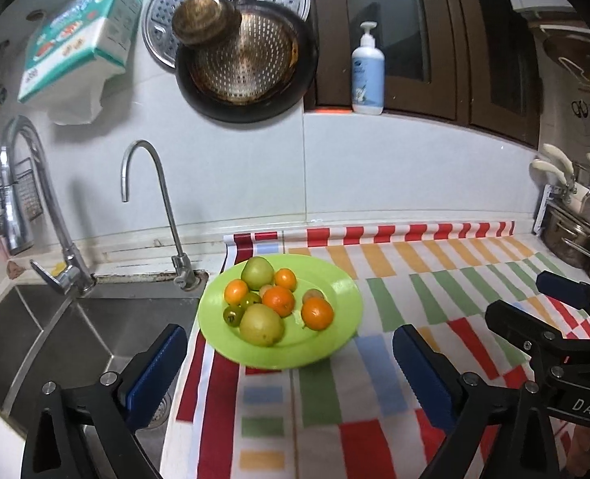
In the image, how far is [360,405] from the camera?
20.3cm

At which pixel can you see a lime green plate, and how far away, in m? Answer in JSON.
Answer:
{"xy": [342, 296], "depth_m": 0.336}

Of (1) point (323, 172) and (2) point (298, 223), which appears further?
(2) point (298, 223)

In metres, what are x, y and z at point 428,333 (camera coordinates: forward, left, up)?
(0.278, -0.176, -0.120)

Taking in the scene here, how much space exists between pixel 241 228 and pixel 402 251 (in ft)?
1.03

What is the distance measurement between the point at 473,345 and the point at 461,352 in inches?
0.98

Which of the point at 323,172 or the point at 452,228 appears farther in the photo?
the point at 452,228

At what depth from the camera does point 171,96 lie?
0.34 meters

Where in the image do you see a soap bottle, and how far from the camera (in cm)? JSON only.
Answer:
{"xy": [368, 73], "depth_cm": 35.8}

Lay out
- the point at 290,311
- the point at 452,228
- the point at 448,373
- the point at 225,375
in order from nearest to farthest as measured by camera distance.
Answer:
the point at 448,373 < the point at 225,375 < the point at 290,311 < the point at 452,228

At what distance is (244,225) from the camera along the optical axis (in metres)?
0.47

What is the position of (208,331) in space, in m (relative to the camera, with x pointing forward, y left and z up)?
(0.278, 0.106, -0.111)

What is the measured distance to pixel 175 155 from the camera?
399 mm

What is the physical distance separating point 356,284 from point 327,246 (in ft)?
0.41

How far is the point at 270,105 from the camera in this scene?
35.2 cm

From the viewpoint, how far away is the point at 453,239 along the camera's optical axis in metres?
0.49

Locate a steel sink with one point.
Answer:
(69, 337)

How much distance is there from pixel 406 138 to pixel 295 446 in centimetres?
49.6

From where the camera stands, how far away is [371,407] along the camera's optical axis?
0.653 feet

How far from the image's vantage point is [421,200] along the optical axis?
1.562ft
